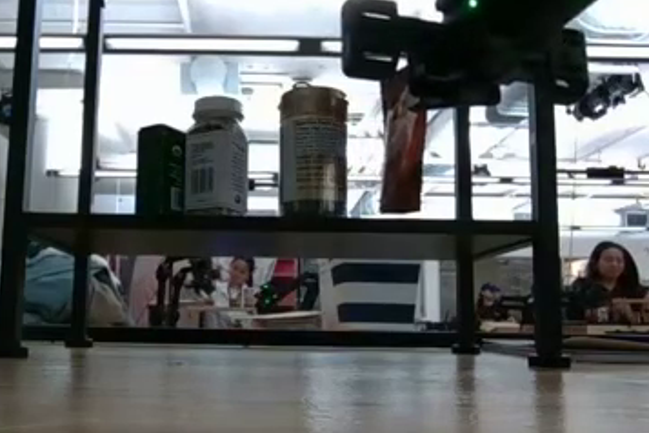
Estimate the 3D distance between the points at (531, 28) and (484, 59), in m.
0.038
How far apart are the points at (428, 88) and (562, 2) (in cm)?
11.3
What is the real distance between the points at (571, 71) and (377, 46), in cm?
14.4
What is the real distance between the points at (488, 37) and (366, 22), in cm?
7.6
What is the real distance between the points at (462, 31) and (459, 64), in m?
0.022
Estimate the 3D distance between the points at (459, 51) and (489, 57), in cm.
2.0
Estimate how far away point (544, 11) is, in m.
0.325
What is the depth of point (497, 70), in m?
0.384
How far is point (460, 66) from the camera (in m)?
0.387
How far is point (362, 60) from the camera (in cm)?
37.9
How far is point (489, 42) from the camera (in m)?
0.351
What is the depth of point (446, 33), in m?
0.388
